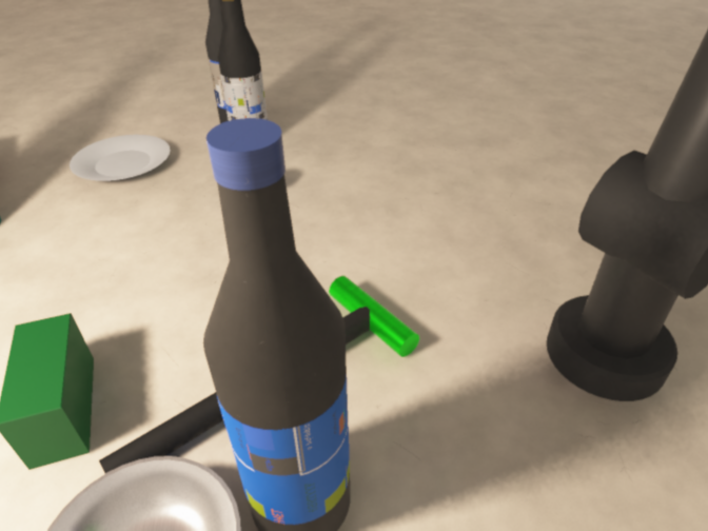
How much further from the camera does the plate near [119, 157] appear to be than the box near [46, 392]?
About 408 mm further away.
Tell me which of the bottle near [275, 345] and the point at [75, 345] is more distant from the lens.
The point at [75, 345], by depth.
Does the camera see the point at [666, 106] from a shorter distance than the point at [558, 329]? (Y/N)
N.
